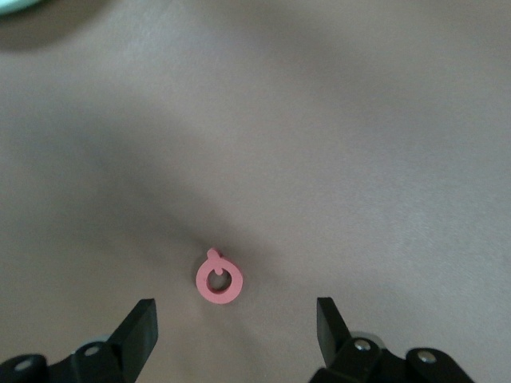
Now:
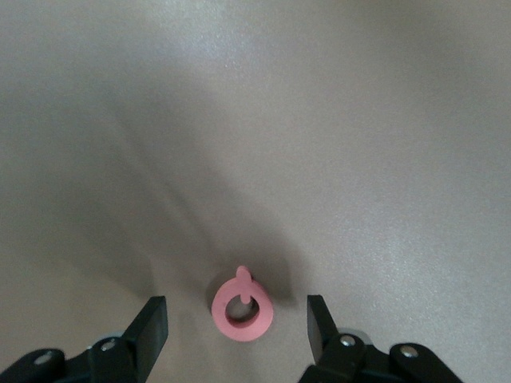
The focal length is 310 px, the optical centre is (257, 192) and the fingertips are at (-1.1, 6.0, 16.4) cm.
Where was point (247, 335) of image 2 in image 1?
[226, 298]
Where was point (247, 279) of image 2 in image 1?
[217, 256]
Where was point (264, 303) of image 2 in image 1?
[234, 272]
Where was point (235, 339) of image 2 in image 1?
[216, 303]
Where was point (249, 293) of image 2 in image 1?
[221, 267]
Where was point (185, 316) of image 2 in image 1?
[170, 289]
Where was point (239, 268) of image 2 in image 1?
[210, 249]
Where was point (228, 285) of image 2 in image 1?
[205, 264]
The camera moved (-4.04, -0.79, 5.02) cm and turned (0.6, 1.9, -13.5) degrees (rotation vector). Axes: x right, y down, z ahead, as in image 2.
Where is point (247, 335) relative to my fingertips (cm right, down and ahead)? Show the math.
Match in image 1: (226, 298)
Lens distortion: small
Corrected for the turn = (226, 298) rotated by (-0.6, -1.9, 13.5) degrees = (191, 291)
Parallax in x = 191 - 247 = -56 px
Pixels from centre = 191 - 257 = -66 px
Depth = (focal length * move right - pixels from centre * move ahead) / parallax = (310 * (-4.04) - (-66) * 5.02) / (-56) = (-1252.4 - (-331.32)) / (-56) = -921.08 / (-56) = 16.4 cm
Right of the camera = (x - centre x) * depth / focal length = (247 - 257) * 16.4 / 310 = -0.5 cm
Down from the camera = (y - centre y) * depth / focal length = (335 - 192) * 16.4 / 310 = 7.6 cm
Offset = (right, down, depth) - fingertips = (-0.5, 7.6, 16.4) - (-1.1, 6.0, 16.4) = (0.6, 1.6, 0.0) cm
If I closed now, would that point be between the fingertips? maybe
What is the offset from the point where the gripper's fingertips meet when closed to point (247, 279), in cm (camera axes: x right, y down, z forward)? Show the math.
Match in image 1: (217, 256)
Lens distortion: small
Corrected for the turn = (217, 256) rotated by (-0.6, -1.9, 13.5) degrees = (192, 247)
Parallax in x = 192 - 247 = -55 px
Pixels from centre = 192 - 257 = -65 px
Depth = (focal length * move right - pixels from centre * move ahead) / parallax = (310 * (-4.04) - (-65) * 5.02) / (-55) = (-1252.4 - (-326.3)) / (-55) = -926.1 / (-55) = 16.8 cm
Right of the camera = (x - centre x) * depth / focal length = (247 - 257) * 16.8 / 310 = -0.5 cm
Down from the camera = (y - centre y) * depth / focal length = (279 - 192) * 16.8 / 310 = 4.7 cm
Offset = (right, down, depth) - fingertips = (-0.5, 4.7, 16.8) - (-1.1, 6.0, 16.4) = (0.6, -1.3, 0.4) cm
If I closed now, would that point be between the fingertips? maybe
